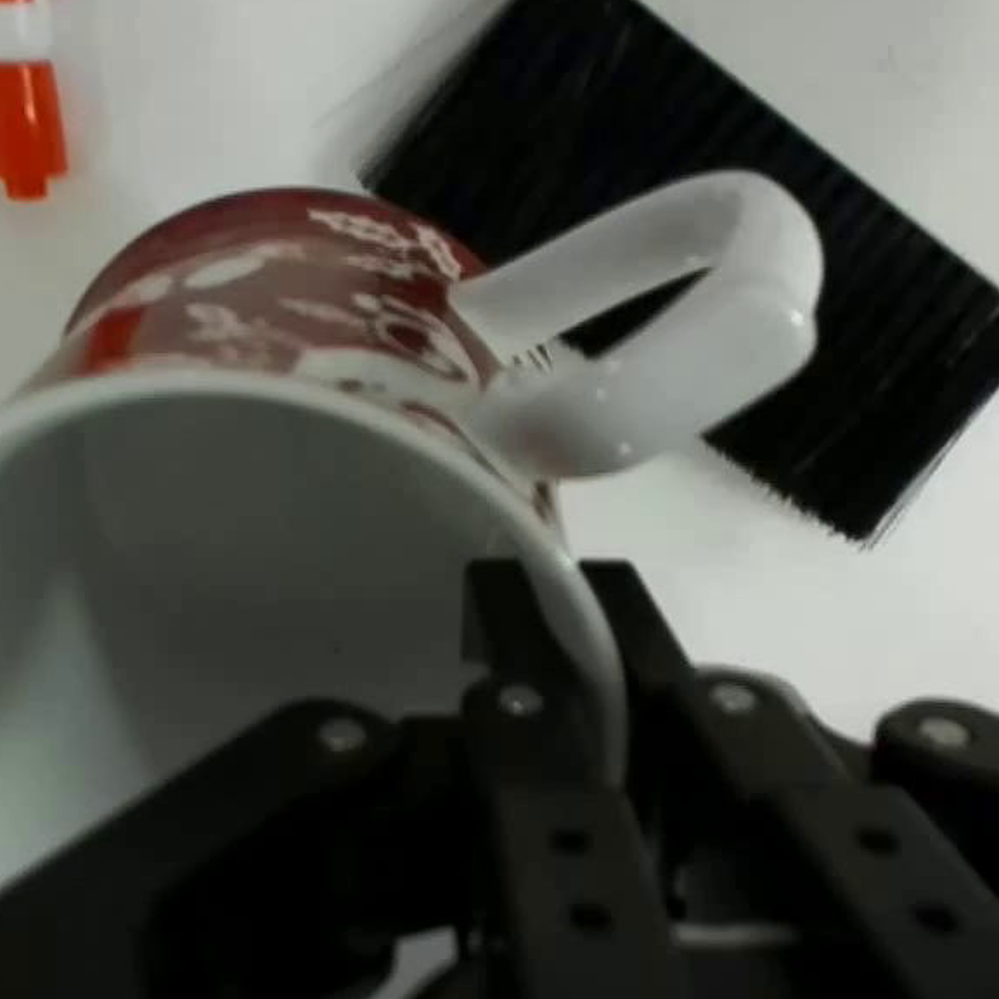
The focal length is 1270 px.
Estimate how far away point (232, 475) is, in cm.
21.9
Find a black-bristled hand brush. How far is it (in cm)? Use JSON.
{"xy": [579, 109], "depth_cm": 25.5}
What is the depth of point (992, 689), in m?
0.333
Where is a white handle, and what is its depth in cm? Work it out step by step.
Location: (579, 418)
Opposite edges: (469, 412), (818, 242)
Size in the image = sqrt((818 - 469)**2 + (412 - 242)**2) = 388 px
Real size ~ 4.1 cm
Depth = focal length * real size / size in the image = 1270 * 4.1 / 388 = 13.4 cm
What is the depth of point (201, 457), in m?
0.217
